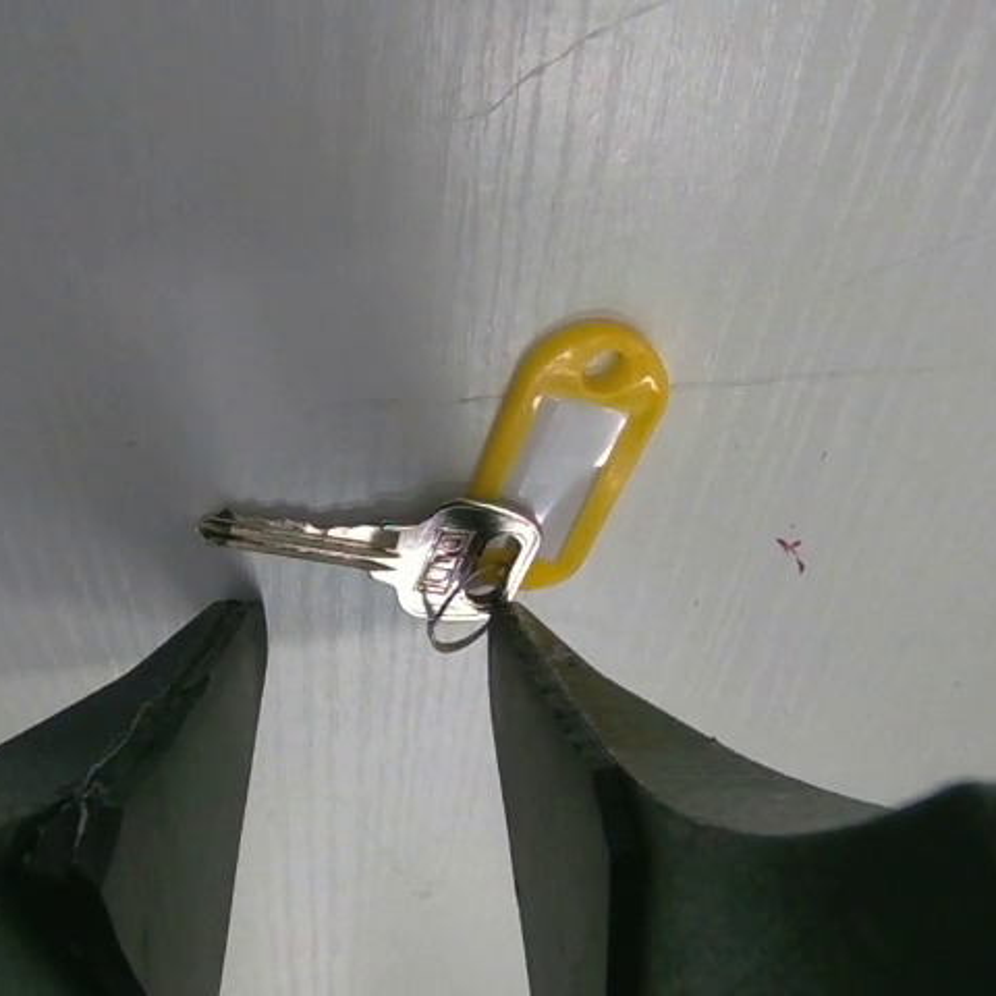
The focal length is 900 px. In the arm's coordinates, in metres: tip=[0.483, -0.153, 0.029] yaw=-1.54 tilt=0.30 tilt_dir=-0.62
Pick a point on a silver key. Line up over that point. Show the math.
Silver key: pixel (426, 559)
Where the gripper would land: (366, 591)
Error right in the image: about 0.009 m
Error up in the image: about 0.008 m
Image right, in the arm's axes = (cos(yaw), sin(yaw)) = (cos(-1.54), sin(-1.54)) = (0.031, -1.000)
Image up, in the arm's axes = (-sin(yaw), cos(yaw)) = (1.000, 0.031)
Move = error right * image right + error up * image up = 0.009 * (0.031, -1.000) + 0.008 * (1.000, 0.031) = (0.008, -0.009) m
Target = tip + move = (0.483, -0.153) + (0.008, -0.009) = (0.491, -0.162) m
Distance to move = sqrt(0.008^2 + (-0.009)^2) = 0.012 m
Lined up to begin with (within 0.02 m)? 0.012 < 0.02, so yes
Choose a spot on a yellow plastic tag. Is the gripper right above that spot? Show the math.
Yellow plastic tag: pixel (586, 399)
Where the gripper would land: (366, 591)
Error right in the image: about 0.032 m
Error up in the image: about 0.036 m
Image right, in the arm's axes = (cos(yaw), sin(yaw)) = (cos(-1.54), sin(-1.54)) = (0.031, -1.000)
Image up, in the arm's axes = (-sin(yaw), cos(yaw)) = (1.000, 0.031)
Move = error right * image right + error up * image up = 0.032 * (0.031, -1.000) + 0.036 * (1.000, 0.031) = (0.037, -0.031) m
Target = tip + move = (0.483, -0.153) + (0.037, -0.031) = (0.520, -0.184) m
Distance to move = sqrt(0.037^2 + (-0.031)^2) = 0.048 m
Lined up (within 0.02 m)? 0.048 >= 0.02, so no
